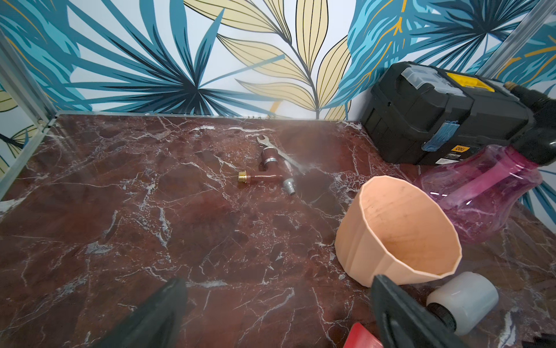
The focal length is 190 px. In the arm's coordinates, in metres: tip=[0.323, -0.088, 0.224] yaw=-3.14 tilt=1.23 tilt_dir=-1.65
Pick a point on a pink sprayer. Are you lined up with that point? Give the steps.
Pink sprayer: at (475, 187)
Going straight down, the gripper lands at: (239, 335)
Error right in the image ~ 0.374 m
Error up in the image ~ 0.186 m
Image right, in the arm's axes = (cos(yaw), sin(yaw)) = (cos(-3.14), sin(-3.14)) = (-1.000, -0.002)
Image up, in the arm's axes = (-sin(yaw), cos(yaw)) = (0.002, -1.000)
Move = error right * image right + error up * image up = 0.374 * (-1.000, -0.002) + 0.186 * (0.002, -1.000) = (-0.374, -0.187) m
New position = tip + move = (0.323, -0.088) + (-0.374, -0.187) = (-0.051, -0.275) m
Length of the move = sqrt((-0.374)**2 + (-0.187)**2) = 0.418 m
Lined up (within 0.02 m)? 0.418 >= 0.02, so no
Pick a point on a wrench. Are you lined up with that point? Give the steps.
Wrench: at (298, 166)
Going straight down, the gripper lands at: (239, 335)
Error right in the image ~ 0.095 m
Error up in the image ~ 0.292 m
Image right, in the arm's axes = (cos(yaw), sin(yaw)) = (cos(-3.14), sin(-3.14)) = (-1.000, -0.002)
Image up, in the arm's axes = (-sin(yaw), cos(yaw)) = (0.002, -1.000)
Move = error right * image right + error up * image up = 0.095 * (-1.000, -0.002) + 0.292 * (0.002, -1.000) = (-0.094, -0.292) m
New position = tip + move = (0.323, -0.088) + (-0.094, -0.292) = (0.229, -0.380) m
Length of the move = sqrt((-0.094)**2 + (-0.292)**2) = 0.307 m
Lined up (within 0.02 m)? 0.307 >= 0.02, so no
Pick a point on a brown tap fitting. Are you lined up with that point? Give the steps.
Brown tap fitting: at (273, 174)
Going straight down, the gripper lands at: (239, 335)
Error right in the image ~ 0.033 m
Error up in the image ~ 0.239 m
Image right, in the arm's axes = (cos(yaw), sin(yaw)) = (cos(-3.14), sin(-3.14)) = (-1.000, -0.002)
Image up, in the arm's axes = (-sin(yaw), cos(yaw)) = (0.002, -1.000)
Move = error right * image right + error up * image up = 0.033 * (-1.000, -0.002) + 0.239 * (0.002, -1.000) = (-0.033, -0.239) m
New position = tip + move = (0.323, -0.088) + (-0.033, -0.239) = (0.290, -0.327) m
Length of the move = sqrt((-0.033)**2 + (-0.239)**2) = 0.241 m
Lined up (within 0.02 m)? 0.241 >= 0.02, so no
